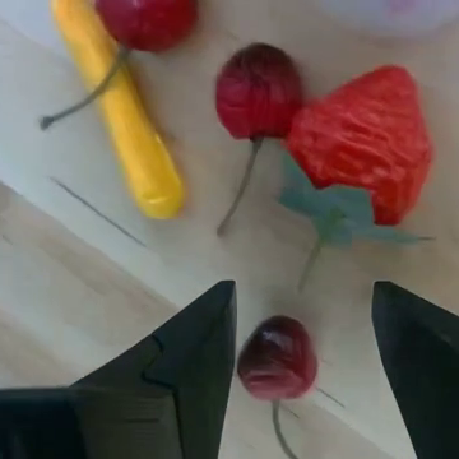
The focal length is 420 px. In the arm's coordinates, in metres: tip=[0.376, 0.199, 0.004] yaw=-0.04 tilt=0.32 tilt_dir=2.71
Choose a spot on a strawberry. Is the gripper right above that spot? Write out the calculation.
Strawberry: pixel (366, 128)
Spot straight below the gripper: (321, 288)
Error right in the picture ≈ 0.013 m
Error up in the picture ≈ 0.044 m
Picture right, in the arm's axes = (cos(yaw), sin(yaw)) = (cos(-0.04), sin(-0.04)) = (0.999, -0.040)
Picture up, in the arm's axes = (-sin(yaw), cos(yaw)) = (0.040, 0.999)
Move = error right × picture right + error up × picture up = 0.013 × (0.999, -0.040) + 0.044 × (0.040, 0.999) = (0.015, 0.043) m
Target = tip + move = (0.376, 0.199) + (0.015, 0.043) = (0.391, 0.242) m
Length of the move = √(0.015² + 0.043²) = 0.046 m
Lined up (within 0.02 m)? 0.046 ≥ 0.02, so no
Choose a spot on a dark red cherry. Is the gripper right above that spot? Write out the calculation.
Dark red cherry: pixel (276, 361)
Spot straight below the gripper: (321, 288)
Error right in the picture ≈ -0.008 m
Error up in the picture ≈ -0.015 m
Picture right, in the arm's axes = (cos(yaw), sin(yaw)) = (cos(-0.04), sin(-0.04)) = (0.999, -0.040)
Picture up, in the arm's axes = (-sin(yaw), cos(yaw)) = (0.040, 0.999)
Move = error right × picture right + error up × picture up = -0.008 × (0.999, -0.040) + (-0.015) × (0.040, 0.999) = (-0.009, -0.015) m
Target = tip + move = (0.376, 0.199) + (-0.009, -0.015) = (0.367, 0.184) m
Length of the move = √((-0.009)² + (-0.015)²) = 0.017 m
Lined up (within 0.02 m)? 0.017 < 0.02, so yes
